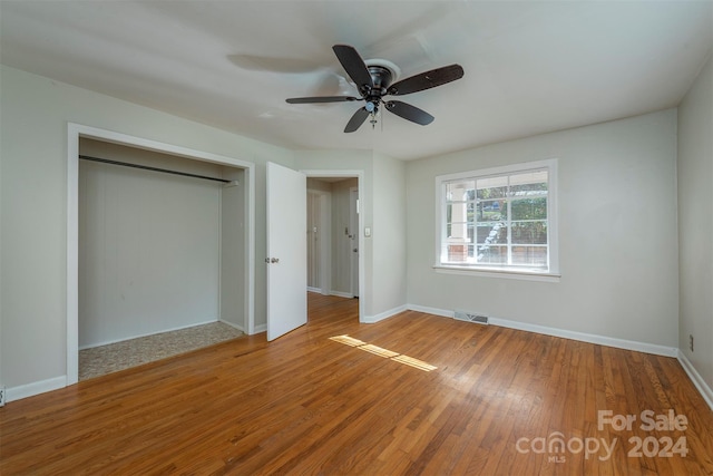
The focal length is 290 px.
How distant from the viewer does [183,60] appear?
1.98m

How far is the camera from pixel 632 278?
2.94 metres

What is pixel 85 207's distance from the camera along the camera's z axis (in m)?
3.02

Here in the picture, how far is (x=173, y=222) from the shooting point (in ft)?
12.0

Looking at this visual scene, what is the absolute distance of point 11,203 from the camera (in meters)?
2.09

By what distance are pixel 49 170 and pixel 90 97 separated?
2.28ft

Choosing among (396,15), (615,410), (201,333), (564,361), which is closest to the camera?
(396,15)

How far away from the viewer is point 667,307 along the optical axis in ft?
9.14

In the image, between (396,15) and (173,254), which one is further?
(173,254)

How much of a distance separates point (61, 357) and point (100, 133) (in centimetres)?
187

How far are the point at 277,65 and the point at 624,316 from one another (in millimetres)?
4019

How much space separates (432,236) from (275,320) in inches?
100.0

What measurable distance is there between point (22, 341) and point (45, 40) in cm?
211

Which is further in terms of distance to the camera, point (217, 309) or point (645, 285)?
point (217, 309)

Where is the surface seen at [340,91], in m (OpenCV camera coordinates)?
(-0.13, -1.21, 2.38)

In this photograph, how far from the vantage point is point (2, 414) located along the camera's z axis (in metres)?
1.95

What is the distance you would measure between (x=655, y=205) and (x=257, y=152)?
4.34 meters

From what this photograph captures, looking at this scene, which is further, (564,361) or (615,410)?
(564,361)

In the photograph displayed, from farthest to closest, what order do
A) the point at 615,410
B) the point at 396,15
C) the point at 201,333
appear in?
the point at 201,333
the point at 615,410
the point at 396,15

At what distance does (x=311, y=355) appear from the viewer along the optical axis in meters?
2.91

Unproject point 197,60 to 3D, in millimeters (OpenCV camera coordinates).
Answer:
(-1098, -1225, 1979)

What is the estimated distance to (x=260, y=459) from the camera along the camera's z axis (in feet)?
5.08

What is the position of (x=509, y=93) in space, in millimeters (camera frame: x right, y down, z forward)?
(1288, -1217, 2404)
